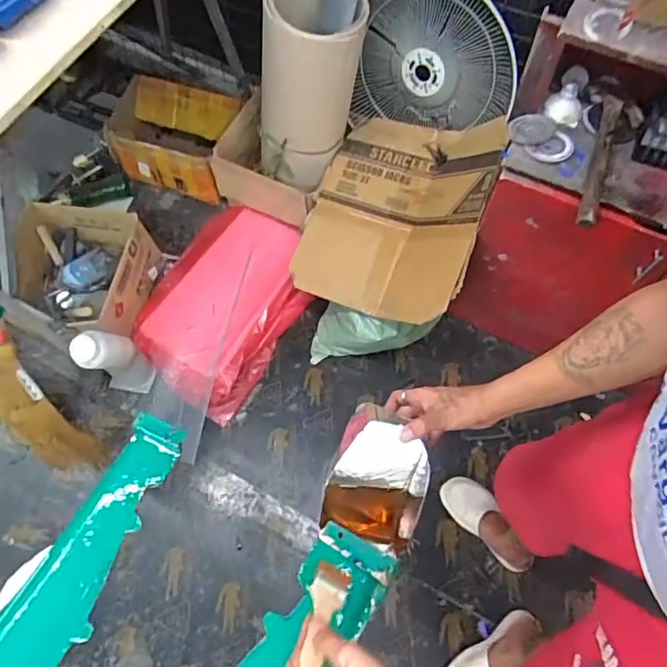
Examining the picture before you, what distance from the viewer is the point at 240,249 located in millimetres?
1645

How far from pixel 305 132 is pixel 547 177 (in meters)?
0.661

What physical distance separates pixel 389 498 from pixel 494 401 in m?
0.216

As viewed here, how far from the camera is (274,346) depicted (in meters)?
1.578

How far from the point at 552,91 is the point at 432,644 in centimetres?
127.2

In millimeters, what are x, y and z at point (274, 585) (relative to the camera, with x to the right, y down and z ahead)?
(-150, 645, 1369)

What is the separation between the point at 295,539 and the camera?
4.615 ft

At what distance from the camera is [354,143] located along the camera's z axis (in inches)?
59.86

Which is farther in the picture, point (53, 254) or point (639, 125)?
point (53, 254)

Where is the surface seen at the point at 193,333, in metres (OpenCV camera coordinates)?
(-0.407, -0.001, 1.551)

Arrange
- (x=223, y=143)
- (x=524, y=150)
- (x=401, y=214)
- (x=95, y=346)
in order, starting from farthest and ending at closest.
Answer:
(x=223, y=143), (x=401, y=214), (x=95, y=346), (x=524, y=150)

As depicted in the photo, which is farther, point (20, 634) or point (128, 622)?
point (128, 622)

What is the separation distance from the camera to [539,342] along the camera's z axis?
1.456 metres

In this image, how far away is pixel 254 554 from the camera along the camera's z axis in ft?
4.585

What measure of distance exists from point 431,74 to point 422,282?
0.545 m

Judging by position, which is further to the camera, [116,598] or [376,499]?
[116,598]

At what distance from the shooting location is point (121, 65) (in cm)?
195.0

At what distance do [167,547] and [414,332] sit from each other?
2.812 ft

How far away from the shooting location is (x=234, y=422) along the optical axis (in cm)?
151.2

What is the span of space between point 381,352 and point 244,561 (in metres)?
0.673

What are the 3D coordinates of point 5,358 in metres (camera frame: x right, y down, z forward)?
(-0.885, 0.067, 1.445)

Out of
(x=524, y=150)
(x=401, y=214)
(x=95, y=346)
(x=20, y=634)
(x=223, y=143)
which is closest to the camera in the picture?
(x=20, y=634)

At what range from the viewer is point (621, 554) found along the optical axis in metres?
0.572
